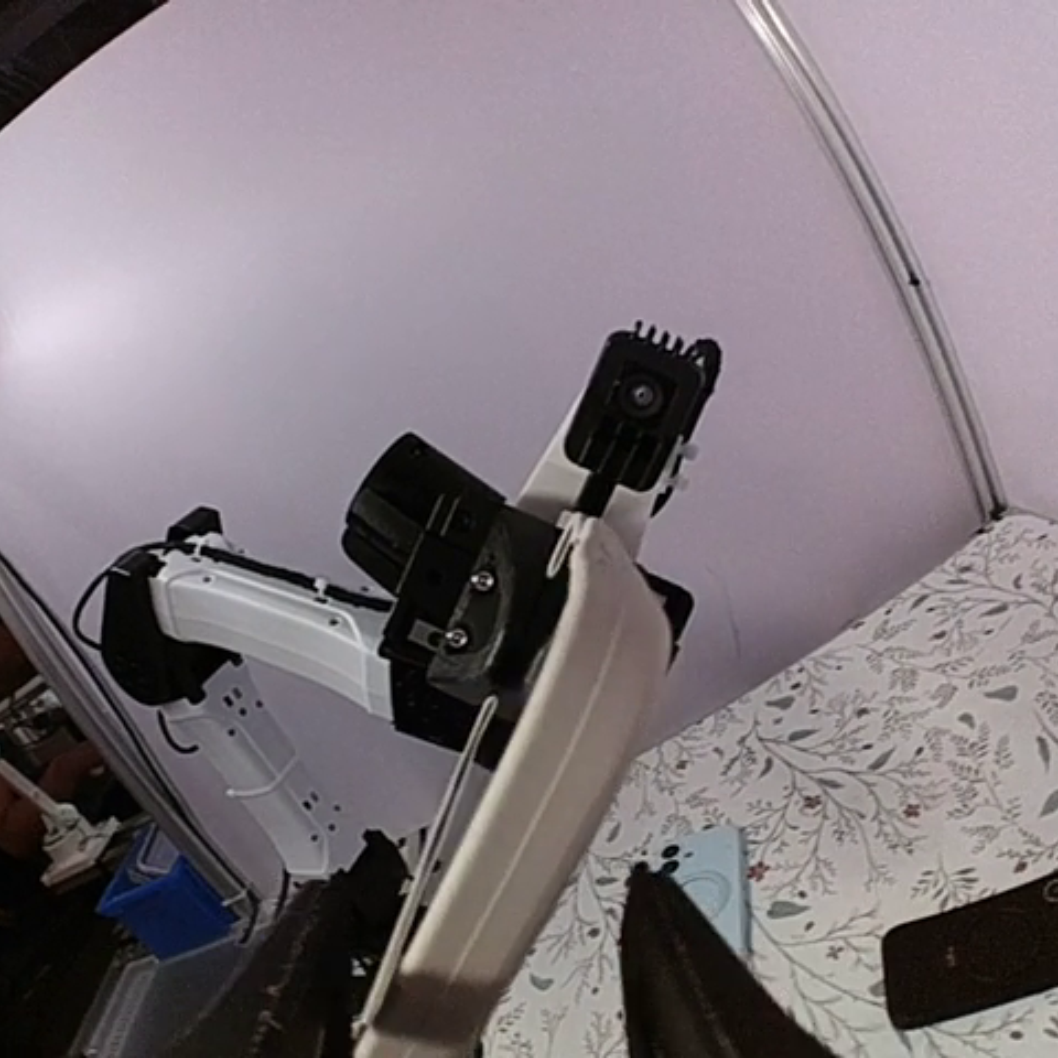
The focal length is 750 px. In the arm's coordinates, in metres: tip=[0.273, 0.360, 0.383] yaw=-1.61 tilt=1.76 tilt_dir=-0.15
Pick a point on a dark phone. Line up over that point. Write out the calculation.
Dark phone: at (988, 953)
Where the gripper would land: below the picture
Error right in the picture: about 0.131 m
Error up in the picture: about 0.178 m
Picture right, in the arm's axes = (cos(yaw), sin(yaw)) = (cos(-1.61), sin(-1.61)) = (-0.039, -0.999)
Picture up, in the arm's axes = (-sin(yaw), cos(yaw)) = (0.999, -0.039)
Move = error right * picture right + error up * picture up = 0.131 * (-0.039, -0.999) + 0.178 * (0.999, -0.039) = (0.173, -0.138) m
Target = tip + move = (0.273, 0.360) + (0.173, -0.138) = (0.446, 0.222) m
Distance to move = sqrt(0.173^2 + (-0.138)^2) = 0.221 m
Already lined up (within 0.02 m)? 0.221 >= 0.02, so no
